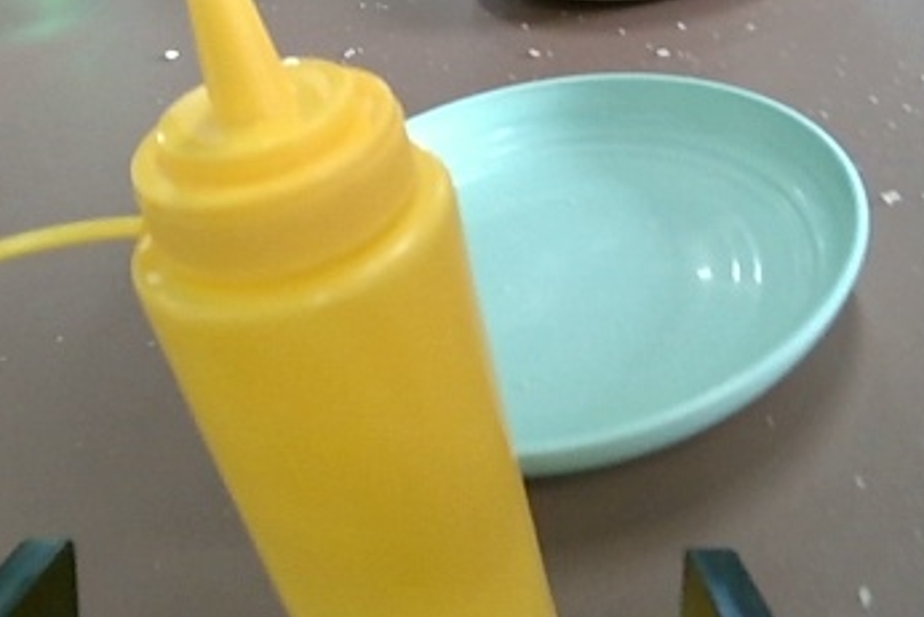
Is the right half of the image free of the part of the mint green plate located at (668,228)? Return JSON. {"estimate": "no"}
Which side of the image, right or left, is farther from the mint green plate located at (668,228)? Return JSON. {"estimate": "left"}
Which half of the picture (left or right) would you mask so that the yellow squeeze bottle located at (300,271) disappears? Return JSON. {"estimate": "left"}
